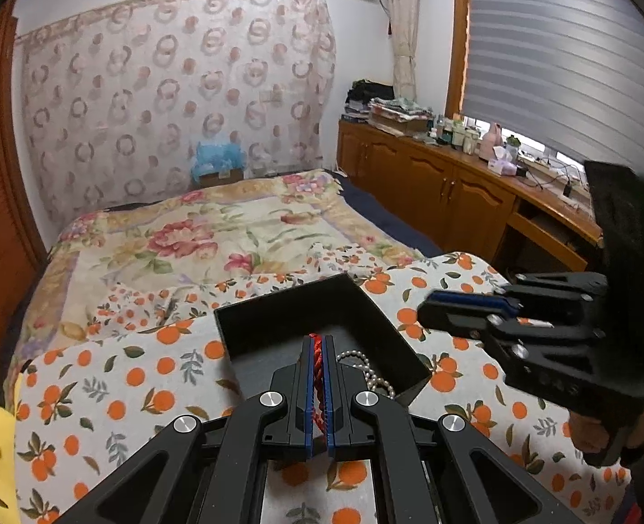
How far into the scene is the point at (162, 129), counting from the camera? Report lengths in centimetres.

The point at (162, 129) sits about 148.6 centimetres away.

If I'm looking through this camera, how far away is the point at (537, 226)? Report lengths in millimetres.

952 millimetres, roughly.

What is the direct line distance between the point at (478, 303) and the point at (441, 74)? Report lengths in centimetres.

I'd say 209.9 centimetres.

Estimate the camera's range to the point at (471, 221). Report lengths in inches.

Roughly 50.6 inches.

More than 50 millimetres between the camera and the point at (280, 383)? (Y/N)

Y

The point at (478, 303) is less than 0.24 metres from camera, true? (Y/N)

Y

